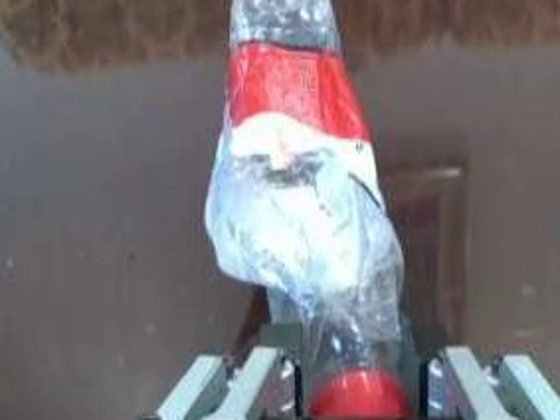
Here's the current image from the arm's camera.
**How far into the scene is pixel (208, 66), counting from the camera (inches)? Tell me briefly.**
Estimated at 18.9 inches.

**What's the z-distance of pixel (14, 20) from the camera (inches)? Tell me briefly.**
23.2 inches from the camera.

**How far is pixel (181, 38) from me, looking through this camera (inches)? Answer in a sentence.**
Pixel (181, 38) sits about 20.8 inches away.

